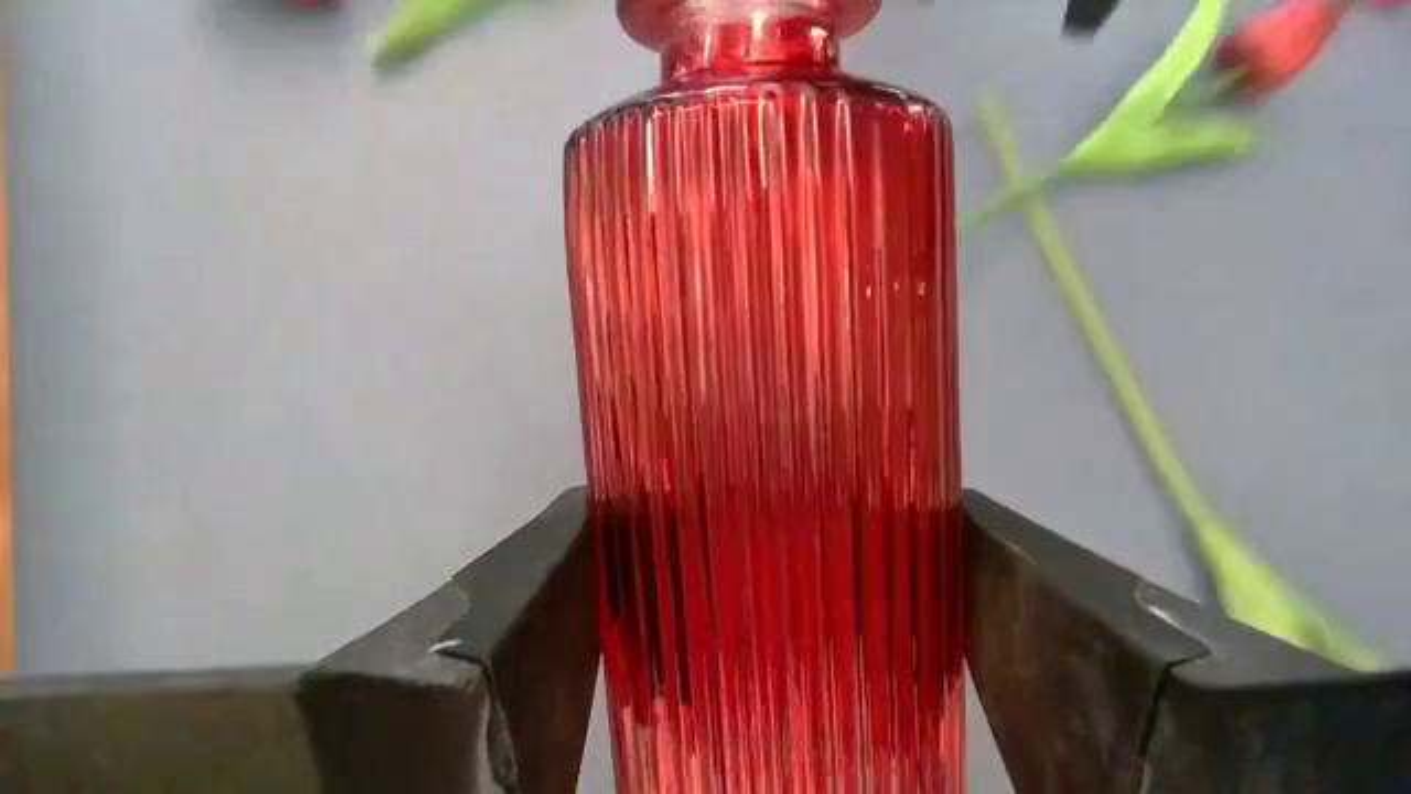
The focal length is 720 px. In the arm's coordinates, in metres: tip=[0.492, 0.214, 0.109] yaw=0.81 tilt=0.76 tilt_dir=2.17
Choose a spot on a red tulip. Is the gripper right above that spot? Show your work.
Red tulip: at (1275, 43)
Going straight down, the gripper lands at: (779, 528)
Gap right in the picture: about 0.249 m
Gap up in the picture: about 0.236 m
Picture right, in the arm's axes = (cos(yaw), sin(yaw)) = (cos(0.81), sin(0.81)) = (0.689, 0.724)
Picture up, in the arm's axes = (-sin(yaw), cos(yaw)) = (-0.724, 0.689)
Move = gap right * picture right + gap up * picture up = 0.249 * (0.689, 0.724) + 0.236 * (-0.724, 0.689) = (0.001, 0.343) m
Target = tip + move = (0.492, 0.214) + (0.001, 0.343) = (0.493, 0.557) m
Length of the move = sqrt(0.001^2 + 0.343^2) = 0.343 m
Lined up (within 0.02 m)? 0.343 >= 0.02, so no
